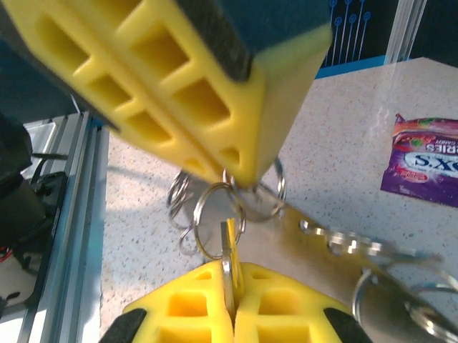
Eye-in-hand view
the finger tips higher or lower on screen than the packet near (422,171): lower
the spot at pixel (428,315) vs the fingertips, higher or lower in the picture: lower
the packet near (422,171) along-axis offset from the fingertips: 21.1 centimetres
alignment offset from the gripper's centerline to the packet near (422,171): right by 21.2 centimetres, down by 6.2 centimetres
